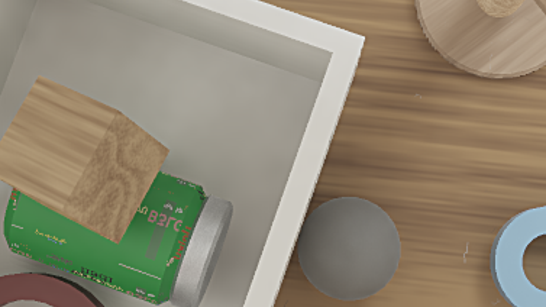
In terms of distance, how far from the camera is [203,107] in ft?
2.326

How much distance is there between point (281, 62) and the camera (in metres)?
0.685

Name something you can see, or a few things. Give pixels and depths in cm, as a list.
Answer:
- block (78, 158): 57.4 cm

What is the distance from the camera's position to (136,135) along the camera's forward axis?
0.594 meters

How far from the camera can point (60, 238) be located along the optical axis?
642 mm

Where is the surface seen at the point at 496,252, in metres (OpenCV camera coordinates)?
(0.121, 0.054, 0.683)

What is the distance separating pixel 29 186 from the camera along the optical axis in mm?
580

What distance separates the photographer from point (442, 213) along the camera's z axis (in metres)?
0.704

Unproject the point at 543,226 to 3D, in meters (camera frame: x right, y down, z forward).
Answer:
(0.148, 0.040, 0.683)

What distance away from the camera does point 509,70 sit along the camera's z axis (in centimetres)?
70.1

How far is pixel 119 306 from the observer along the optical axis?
701 millimetres
